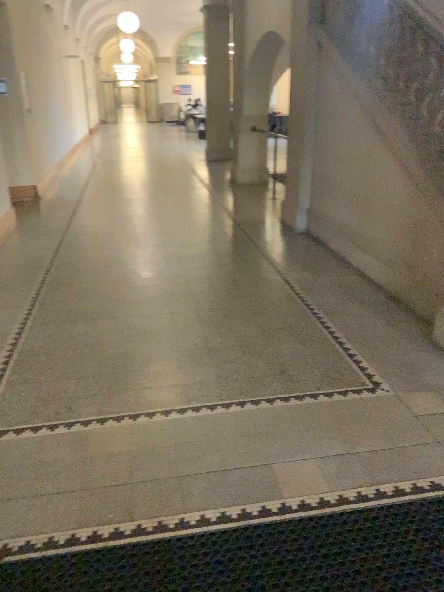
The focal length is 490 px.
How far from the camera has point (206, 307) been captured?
374 centimetres

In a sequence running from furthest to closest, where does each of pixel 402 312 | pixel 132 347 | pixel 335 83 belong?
pixel 335 83 > pixel 402 312 > pixel 132 347

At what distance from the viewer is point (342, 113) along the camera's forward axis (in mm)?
4594

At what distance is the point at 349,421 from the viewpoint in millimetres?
2436

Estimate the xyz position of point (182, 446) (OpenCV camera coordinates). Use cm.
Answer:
(-18, 72, 228)

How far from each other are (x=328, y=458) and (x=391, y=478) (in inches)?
10.6

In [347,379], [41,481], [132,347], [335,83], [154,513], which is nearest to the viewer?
[154,513]

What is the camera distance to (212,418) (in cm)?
247

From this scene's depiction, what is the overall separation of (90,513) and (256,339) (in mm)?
1623

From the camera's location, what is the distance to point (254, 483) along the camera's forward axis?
2061 millimetres

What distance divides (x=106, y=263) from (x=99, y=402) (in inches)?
90.5

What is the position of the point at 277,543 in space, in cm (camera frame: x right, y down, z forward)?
(21, 92, 179)

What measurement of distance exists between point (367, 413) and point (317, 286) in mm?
1754

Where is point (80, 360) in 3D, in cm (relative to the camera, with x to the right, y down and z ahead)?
(-86, 44, 301)

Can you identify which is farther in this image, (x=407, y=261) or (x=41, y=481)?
(x=407, y=261)

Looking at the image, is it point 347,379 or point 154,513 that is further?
point 347,379

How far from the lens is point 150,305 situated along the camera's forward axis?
379cm

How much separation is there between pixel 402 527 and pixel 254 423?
815 millimetres

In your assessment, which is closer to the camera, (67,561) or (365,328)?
(67,561)

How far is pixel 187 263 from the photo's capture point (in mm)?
4699

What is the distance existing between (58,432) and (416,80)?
333 centimetres

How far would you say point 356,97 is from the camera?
4.28 metres

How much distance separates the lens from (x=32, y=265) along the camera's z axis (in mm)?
4695
